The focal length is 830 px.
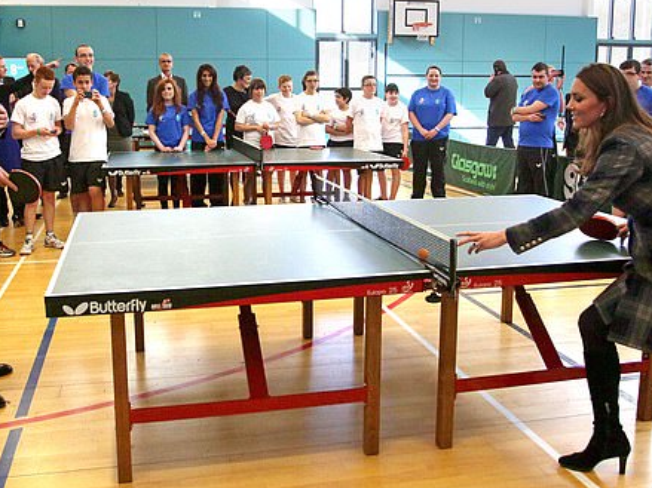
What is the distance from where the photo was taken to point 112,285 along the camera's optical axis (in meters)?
2.97

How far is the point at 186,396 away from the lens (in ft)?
13.6

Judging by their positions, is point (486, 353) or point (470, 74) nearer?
point (486, 353)

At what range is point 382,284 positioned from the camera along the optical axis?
3.10 m

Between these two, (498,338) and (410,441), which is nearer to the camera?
(410,441)

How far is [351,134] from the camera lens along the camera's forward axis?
1062cm

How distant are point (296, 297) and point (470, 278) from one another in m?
0.70

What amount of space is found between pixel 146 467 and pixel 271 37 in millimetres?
14549

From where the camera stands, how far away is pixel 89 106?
7.86 meters

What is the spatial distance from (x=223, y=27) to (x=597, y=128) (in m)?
14.7

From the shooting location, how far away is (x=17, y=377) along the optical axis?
4.43 meters

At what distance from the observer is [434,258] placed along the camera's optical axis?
328 centimetres

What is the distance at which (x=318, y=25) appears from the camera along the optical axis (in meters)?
19.7

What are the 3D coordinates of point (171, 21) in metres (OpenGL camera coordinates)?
(-3.09, 4.46, -16.61)

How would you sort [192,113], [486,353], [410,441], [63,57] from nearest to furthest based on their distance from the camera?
[410,441] → [486,353] → [192,113] → [63,57]

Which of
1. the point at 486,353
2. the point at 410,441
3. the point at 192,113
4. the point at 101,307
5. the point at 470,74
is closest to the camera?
the point at 101,307

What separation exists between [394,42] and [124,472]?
17142 mm

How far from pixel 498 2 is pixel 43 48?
10.6 meters

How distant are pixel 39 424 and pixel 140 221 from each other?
3.83 ft

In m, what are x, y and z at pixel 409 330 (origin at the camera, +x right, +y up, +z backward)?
(0.54, -0.55, -5.31)

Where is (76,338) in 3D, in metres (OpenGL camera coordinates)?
(-1.53, -0.58, -5.11)

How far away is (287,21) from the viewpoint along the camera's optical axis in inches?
671

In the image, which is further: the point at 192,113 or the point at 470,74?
the point at 470,74
